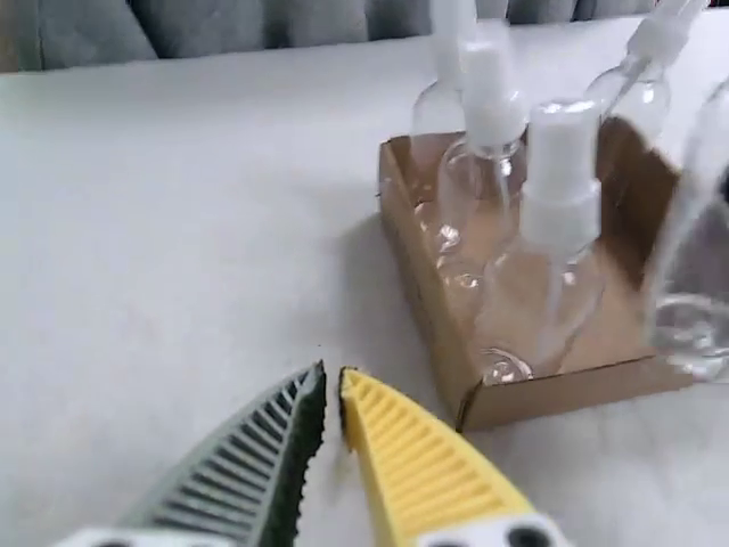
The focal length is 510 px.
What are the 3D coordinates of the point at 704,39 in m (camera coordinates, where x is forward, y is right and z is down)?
(0.461, 0.305, -0.212)

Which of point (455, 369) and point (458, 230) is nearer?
point (455, 369)

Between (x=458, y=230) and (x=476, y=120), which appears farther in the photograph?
(x=458, y=230)

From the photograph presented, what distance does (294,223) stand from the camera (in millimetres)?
310

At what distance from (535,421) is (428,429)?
15.2cm

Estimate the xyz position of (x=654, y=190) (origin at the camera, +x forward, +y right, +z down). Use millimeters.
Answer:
(281, 157, -46)

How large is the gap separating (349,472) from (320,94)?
0.28 meters

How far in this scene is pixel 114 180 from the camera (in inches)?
13.04

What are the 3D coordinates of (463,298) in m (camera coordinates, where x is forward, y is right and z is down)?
(0.272, 0.052, 0.012)

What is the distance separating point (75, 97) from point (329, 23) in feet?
0.67

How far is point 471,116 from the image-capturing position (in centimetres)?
19.7

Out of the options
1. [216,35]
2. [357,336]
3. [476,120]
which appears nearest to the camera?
[476,120]

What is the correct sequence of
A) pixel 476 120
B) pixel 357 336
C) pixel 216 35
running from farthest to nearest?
pixel 216 35
pixel 357 336
pixel 476 120

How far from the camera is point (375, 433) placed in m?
0.10

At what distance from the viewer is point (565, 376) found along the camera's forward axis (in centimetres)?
20.7

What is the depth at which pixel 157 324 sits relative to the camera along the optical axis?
0.27 meters

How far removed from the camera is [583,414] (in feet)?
0.78

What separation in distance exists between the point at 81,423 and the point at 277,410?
17.2 centimetres

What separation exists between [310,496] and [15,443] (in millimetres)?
134

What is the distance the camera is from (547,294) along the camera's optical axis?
0.581 feet

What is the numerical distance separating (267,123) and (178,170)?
0.07 metres

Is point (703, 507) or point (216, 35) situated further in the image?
point (216, 35)

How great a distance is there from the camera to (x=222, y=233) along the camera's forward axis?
305 millimetres
